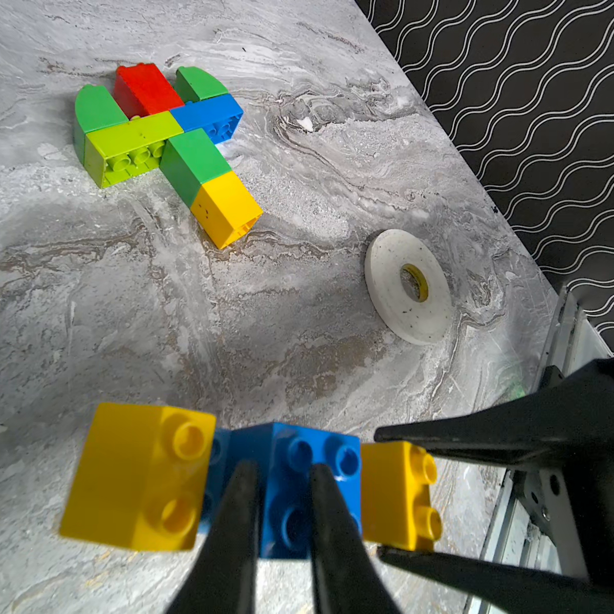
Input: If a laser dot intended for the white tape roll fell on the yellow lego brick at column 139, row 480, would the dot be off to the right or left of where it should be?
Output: Left.
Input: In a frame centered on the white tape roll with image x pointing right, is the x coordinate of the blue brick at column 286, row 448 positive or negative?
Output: Negative.
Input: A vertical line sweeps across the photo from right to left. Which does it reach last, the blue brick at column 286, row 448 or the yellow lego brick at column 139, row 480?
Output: The yellow lego brick.
